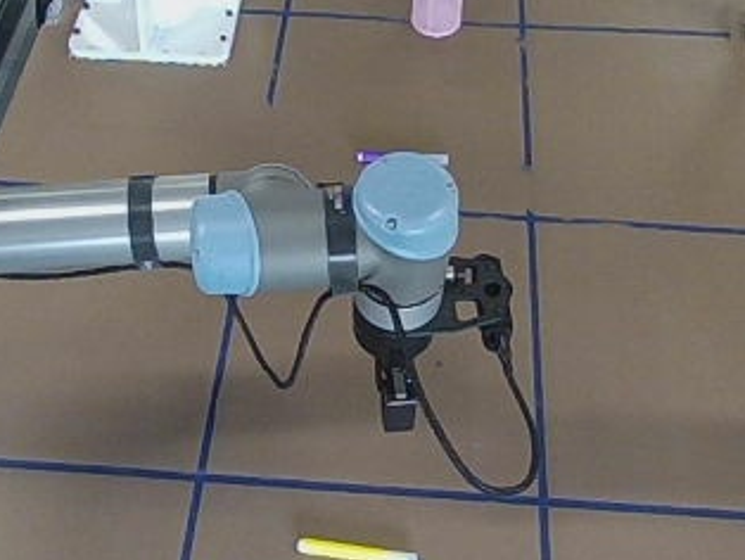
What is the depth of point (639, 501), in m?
1.007
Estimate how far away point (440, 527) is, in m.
0.993
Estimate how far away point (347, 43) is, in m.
1.448
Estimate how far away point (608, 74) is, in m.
1.409
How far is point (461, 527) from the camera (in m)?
0.989
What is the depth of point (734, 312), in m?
1.153
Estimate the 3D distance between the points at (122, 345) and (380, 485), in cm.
37.7
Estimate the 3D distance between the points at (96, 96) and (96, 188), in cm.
68.2
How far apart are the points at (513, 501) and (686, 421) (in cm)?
24.2
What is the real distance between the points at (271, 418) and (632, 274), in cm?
52.0
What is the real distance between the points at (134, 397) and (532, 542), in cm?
50.5
